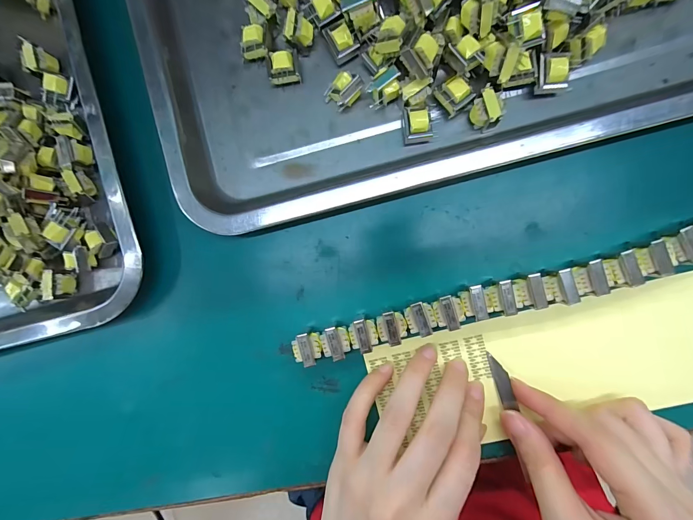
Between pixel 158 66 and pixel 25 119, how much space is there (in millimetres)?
93

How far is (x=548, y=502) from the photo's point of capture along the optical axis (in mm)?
169

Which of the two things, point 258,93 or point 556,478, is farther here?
point 258,93

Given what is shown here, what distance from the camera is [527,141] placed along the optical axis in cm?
18.3

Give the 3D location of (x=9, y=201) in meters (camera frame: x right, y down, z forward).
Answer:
(-0.206, -0.036, 0.200)

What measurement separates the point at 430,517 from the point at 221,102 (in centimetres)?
27.0

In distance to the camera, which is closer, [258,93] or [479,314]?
[479,314]

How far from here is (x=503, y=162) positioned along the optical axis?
0.609 ft

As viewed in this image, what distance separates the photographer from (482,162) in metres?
0.187

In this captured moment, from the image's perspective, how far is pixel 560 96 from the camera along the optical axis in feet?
0.655

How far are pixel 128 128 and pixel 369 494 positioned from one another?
10.51 inches

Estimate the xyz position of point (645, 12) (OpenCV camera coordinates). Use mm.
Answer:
(176, -145, 191)

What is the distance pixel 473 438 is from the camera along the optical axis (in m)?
0.178

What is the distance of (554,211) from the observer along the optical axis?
0.662 feet

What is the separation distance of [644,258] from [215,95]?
0.277 meters

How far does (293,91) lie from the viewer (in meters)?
0.216

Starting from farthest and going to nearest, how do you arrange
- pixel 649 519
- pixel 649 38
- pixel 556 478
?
pixel 649 38 → pixel 556 478 → pixel 649 519

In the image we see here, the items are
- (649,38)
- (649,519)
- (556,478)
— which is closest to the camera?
(649,519)

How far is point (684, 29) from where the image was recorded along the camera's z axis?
190mm

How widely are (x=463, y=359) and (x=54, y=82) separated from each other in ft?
1.063

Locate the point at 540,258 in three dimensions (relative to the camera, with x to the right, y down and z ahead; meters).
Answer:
(0.120, -0.001, 0.202)

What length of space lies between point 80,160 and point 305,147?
5.88 inches

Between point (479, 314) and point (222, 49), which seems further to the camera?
point (222, 49)
